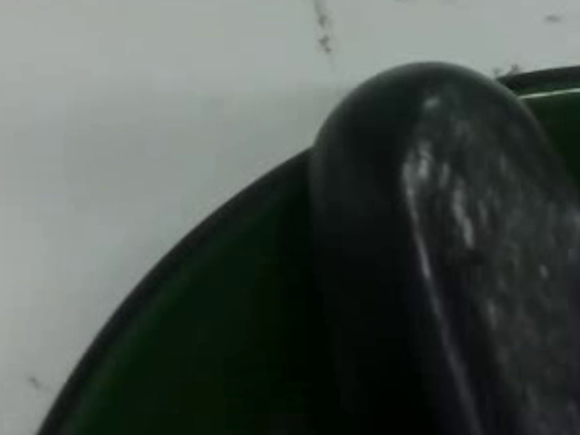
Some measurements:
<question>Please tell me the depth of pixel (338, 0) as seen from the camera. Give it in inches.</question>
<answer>10.8</answer>
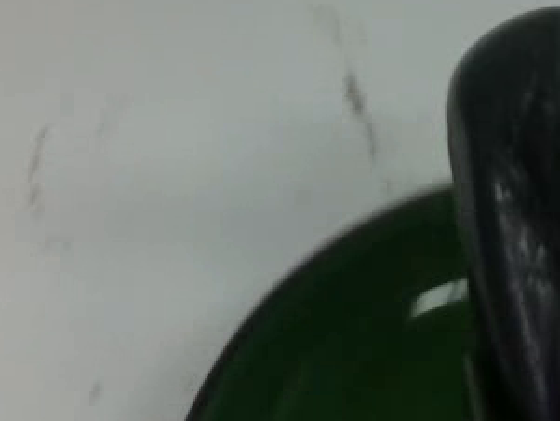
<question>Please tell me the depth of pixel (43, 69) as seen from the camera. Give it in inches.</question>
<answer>16.5</answer>
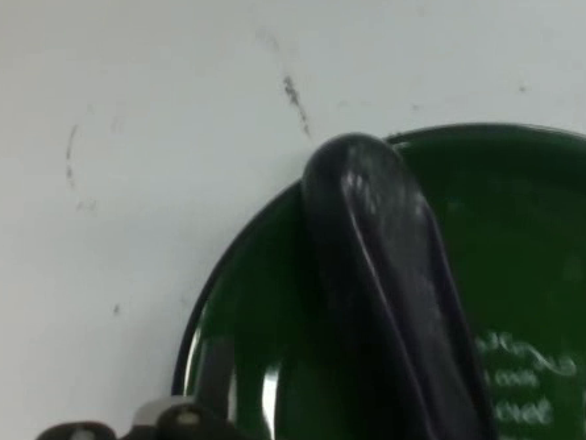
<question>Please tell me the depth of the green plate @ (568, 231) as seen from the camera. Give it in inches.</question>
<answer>12.3</answer>
